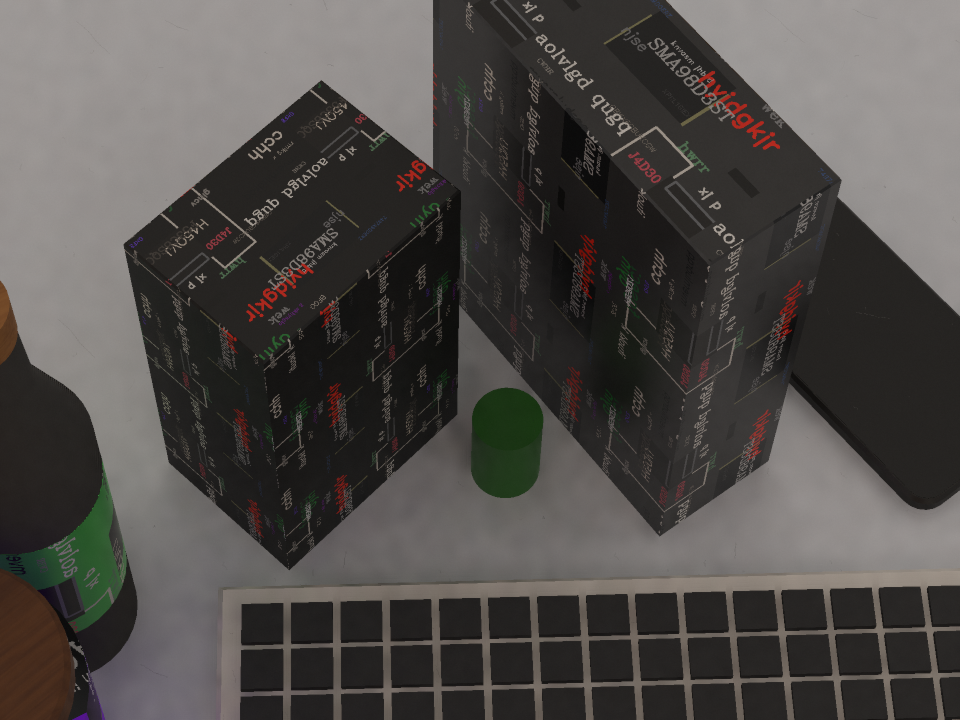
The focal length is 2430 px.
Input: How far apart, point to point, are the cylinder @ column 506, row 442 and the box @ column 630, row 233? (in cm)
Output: About 14.2 centimeters
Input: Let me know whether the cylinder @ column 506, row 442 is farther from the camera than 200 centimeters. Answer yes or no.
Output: No
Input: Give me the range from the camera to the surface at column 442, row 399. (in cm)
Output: About 97.3 centimeters
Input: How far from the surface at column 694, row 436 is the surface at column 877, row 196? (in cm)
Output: About 19.9 centimeters
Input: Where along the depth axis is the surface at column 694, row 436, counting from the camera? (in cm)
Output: About 90.8 centimeters
